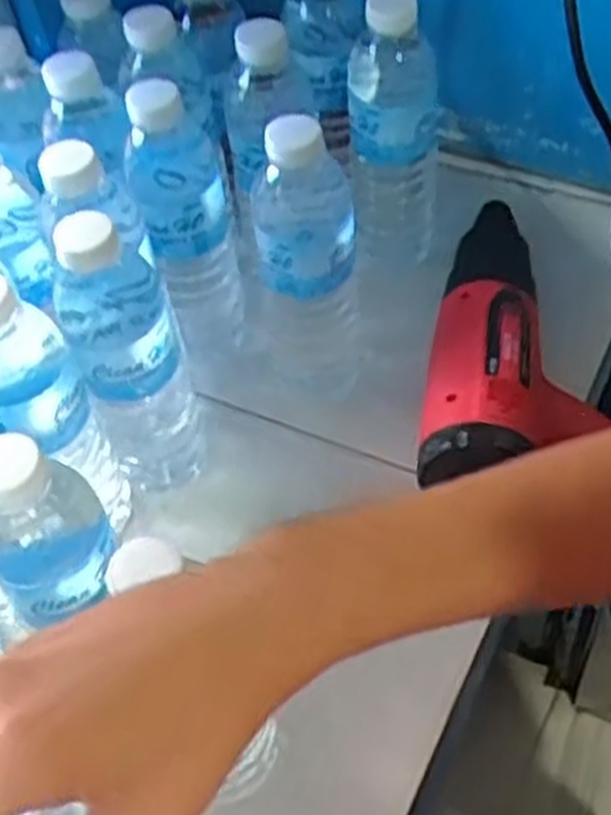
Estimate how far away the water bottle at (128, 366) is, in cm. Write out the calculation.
Endpoints: (70, 213), (185, 483)
Physical size ≈ 17.3 cm
Apparent size = √((185 − 70)² + (483 − 213)²) = 293 px
Focal length ≈ 1020 px
Depth = focal length × physical size / apparent size = 1020 × 17.3 / 293 = 60.2 cm
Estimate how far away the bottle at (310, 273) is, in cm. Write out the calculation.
Endpoints: (295, 114), (314, 393)
Physical size ≈ 17.6 cm
Apparent size = √((314 − 295)² + (393 − 114)²) = 280 px
Depth = focal length × physical size / apparent size = 1020 × 17.6 / 280 = 64.1 cm
